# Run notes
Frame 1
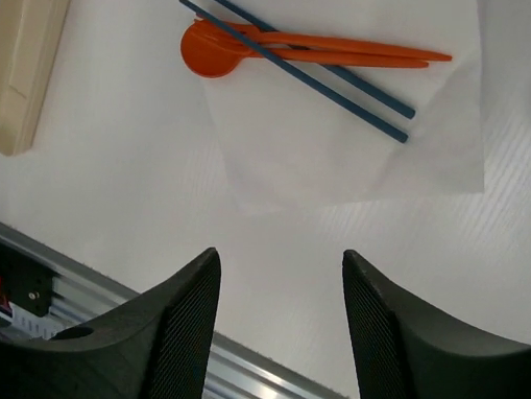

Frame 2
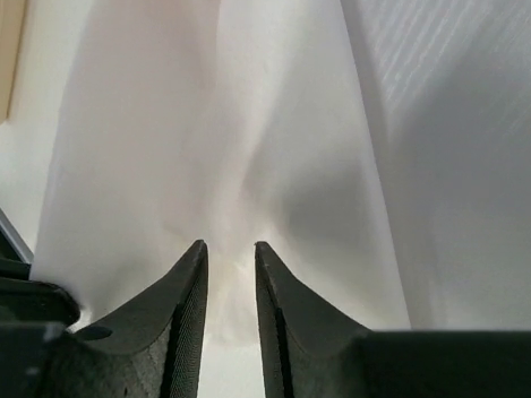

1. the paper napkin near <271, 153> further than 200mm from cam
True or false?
False.
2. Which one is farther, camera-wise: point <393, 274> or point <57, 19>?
point <57, 19>
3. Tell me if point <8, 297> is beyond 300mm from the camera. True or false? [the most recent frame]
False.
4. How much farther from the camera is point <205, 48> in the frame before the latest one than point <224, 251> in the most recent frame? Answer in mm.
110
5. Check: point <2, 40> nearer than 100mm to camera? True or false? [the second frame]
False.
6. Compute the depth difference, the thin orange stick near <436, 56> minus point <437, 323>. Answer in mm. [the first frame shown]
183
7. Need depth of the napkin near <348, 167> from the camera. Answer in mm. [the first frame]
311
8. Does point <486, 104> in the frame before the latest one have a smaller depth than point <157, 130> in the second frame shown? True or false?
False.
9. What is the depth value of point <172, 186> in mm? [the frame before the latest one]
376
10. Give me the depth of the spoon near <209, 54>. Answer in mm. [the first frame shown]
308
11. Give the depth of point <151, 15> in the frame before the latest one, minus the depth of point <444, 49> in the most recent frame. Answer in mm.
208
